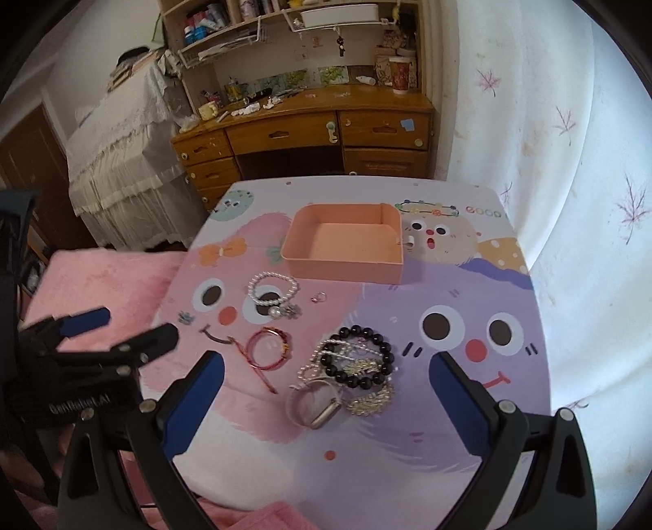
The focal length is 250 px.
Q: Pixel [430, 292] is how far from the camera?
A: The depth is 0.340 meters.
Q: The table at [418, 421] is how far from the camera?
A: The depth is 0.244 meters.
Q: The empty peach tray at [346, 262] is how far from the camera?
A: The depth is 0.336 meters.
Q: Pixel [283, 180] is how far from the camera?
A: The depth is 0.566 meters.
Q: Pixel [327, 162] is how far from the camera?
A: The depth is 1.205 meters.
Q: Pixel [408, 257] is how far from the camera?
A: The depth is 0.381 meters.
